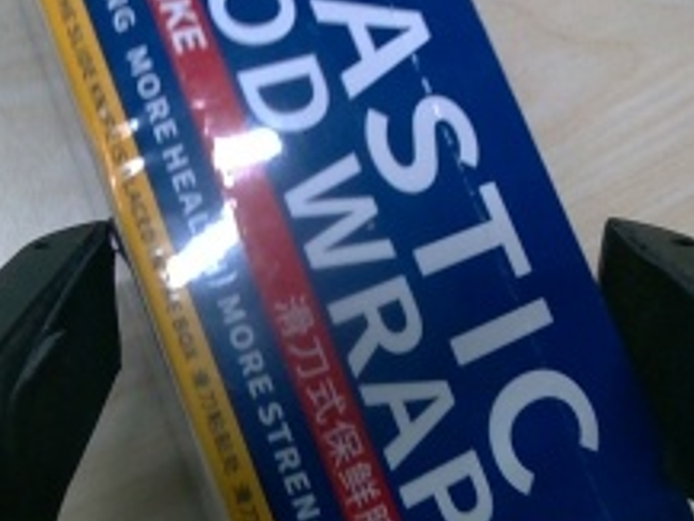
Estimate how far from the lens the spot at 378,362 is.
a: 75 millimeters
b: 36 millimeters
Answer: a
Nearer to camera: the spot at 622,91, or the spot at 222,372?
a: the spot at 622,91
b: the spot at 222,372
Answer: b
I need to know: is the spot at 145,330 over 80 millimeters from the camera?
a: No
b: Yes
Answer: b
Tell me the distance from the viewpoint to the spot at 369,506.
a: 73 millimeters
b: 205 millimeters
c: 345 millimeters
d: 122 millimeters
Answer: a
